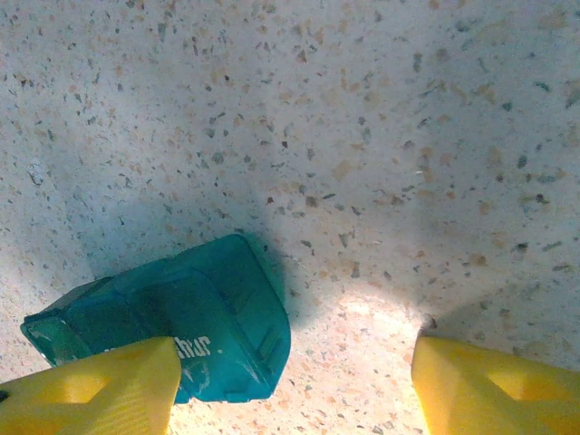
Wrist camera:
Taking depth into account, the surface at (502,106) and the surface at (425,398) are 69 millimeters apart.
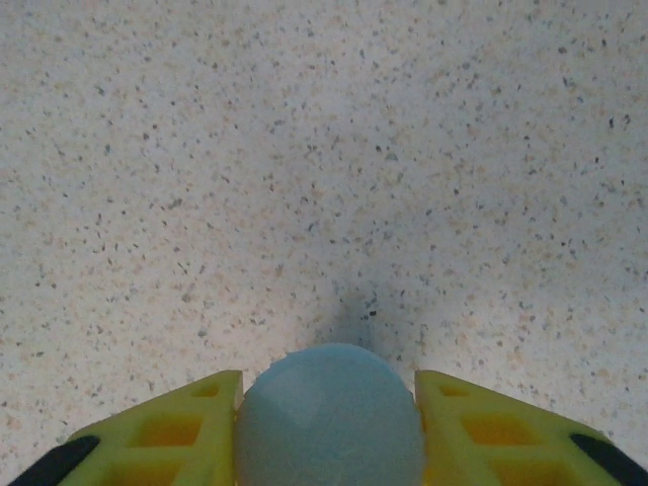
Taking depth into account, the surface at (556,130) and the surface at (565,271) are 62 millimeters apart.
